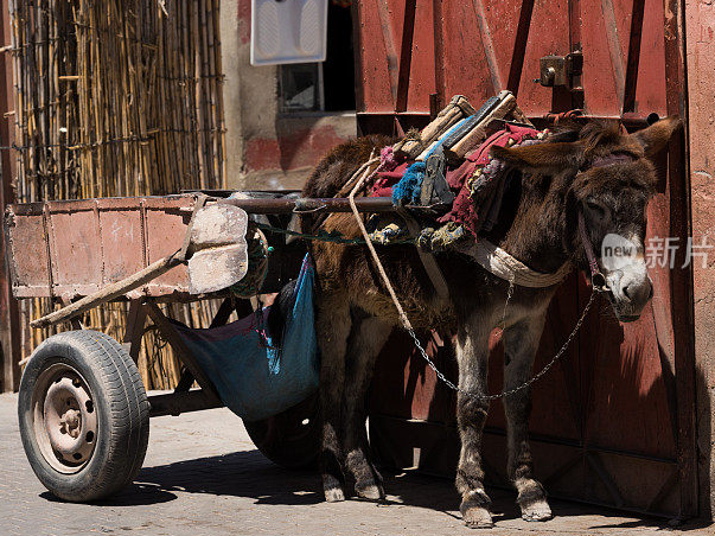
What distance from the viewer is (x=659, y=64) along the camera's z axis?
6.76 meters

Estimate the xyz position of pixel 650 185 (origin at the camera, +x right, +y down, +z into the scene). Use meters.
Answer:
(1.41, -0.40, 6.36)

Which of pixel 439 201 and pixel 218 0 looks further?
pixel 218 0

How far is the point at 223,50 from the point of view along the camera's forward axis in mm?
12346

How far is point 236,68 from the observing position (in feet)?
40.6

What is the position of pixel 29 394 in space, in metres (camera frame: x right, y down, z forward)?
(-2.00, 0.77, 8.12)

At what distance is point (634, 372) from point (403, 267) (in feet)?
4.58

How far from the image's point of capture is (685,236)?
675 centimetres

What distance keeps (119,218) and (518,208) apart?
248 cm

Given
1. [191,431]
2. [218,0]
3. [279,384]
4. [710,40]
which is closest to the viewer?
[710,40]

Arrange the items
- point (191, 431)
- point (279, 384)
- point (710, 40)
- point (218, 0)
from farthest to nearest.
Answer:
point (218, 0)
point (191, 431)
point (279, 384)
point (710, 40)

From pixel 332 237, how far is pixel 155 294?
43.7 inches

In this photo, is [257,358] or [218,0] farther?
[218,0]

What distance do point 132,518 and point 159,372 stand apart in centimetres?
423

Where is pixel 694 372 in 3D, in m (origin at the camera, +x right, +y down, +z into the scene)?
(1.73, 0.54, 6.77)

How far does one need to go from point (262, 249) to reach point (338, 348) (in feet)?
2.95

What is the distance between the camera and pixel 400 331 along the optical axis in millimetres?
8595

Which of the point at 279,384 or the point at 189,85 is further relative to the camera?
the point at 189,85

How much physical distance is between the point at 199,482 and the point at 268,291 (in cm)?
129

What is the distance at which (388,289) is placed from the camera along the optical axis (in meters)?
7.45

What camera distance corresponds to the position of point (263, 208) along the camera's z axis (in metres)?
7.44

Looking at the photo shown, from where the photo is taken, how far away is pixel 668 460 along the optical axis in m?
6.87

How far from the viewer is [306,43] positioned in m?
12.7
